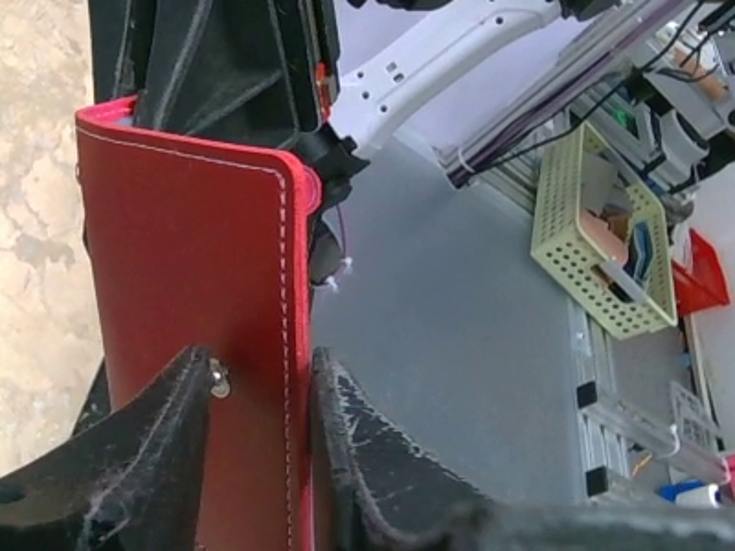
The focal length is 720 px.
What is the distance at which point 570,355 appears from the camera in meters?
0.95

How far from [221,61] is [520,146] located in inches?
30.95

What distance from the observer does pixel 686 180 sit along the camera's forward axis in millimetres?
1486

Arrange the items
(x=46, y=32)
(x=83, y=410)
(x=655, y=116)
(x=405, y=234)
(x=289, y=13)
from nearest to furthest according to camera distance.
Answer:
(x=289, y=13) → (x=83, y=410) → (x=46, y=32) → (x=405, y=234) → (x=655, y=116)

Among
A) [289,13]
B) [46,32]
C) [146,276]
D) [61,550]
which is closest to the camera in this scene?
[61,550]

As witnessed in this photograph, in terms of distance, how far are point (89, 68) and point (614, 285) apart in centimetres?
70.7

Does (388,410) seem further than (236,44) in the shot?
Yes

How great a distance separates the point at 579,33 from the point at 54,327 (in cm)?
67.0

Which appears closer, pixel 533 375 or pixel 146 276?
pixel 146 276

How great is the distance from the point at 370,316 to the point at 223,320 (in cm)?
59.0

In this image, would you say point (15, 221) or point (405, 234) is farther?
point (405, 234)

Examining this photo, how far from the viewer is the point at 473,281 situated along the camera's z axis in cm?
88.8

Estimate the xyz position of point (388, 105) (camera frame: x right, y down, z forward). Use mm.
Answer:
(16, -135, 566)

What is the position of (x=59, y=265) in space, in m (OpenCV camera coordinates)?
(-0.240, -0.008, 0.537)

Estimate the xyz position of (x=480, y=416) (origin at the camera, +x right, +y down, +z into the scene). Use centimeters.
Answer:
(11.7, 14.7, 77.2)

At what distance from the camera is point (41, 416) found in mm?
477

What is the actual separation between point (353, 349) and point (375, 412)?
591 mm

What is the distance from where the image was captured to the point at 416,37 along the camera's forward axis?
1.828 feet

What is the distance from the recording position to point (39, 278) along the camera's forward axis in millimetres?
522

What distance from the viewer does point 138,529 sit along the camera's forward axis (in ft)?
0.24

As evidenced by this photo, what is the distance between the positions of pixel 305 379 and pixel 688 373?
3412 mm

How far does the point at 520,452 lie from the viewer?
78.7 cm

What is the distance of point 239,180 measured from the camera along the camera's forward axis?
0.14 meters
